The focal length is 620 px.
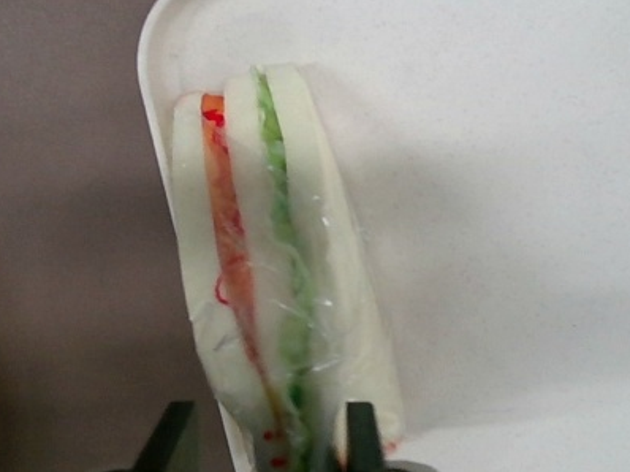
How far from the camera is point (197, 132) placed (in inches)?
6.79

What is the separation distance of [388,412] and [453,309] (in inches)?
2.37

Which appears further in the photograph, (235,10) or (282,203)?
(235,10)

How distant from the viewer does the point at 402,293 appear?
0.234 m

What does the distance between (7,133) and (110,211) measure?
0.050m

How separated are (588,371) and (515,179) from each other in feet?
0.267

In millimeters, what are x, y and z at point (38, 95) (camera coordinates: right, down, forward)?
(-105, -54, 238)

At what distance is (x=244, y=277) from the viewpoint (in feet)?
0.541

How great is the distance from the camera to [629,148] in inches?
8.18

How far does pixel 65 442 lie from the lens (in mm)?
281

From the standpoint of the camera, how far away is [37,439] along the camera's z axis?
28.2cm

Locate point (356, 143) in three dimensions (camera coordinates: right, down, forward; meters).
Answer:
(0.015, -0.033, 0.221)

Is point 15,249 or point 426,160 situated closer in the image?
point 426,160

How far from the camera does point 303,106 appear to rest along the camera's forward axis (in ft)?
0.566

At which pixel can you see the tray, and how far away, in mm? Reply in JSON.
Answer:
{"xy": [592, 157], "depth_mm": 210}

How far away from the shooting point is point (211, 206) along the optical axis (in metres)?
0.168

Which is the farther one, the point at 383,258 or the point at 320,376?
the point at 383,258

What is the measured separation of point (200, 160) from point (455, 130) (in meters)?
0.094
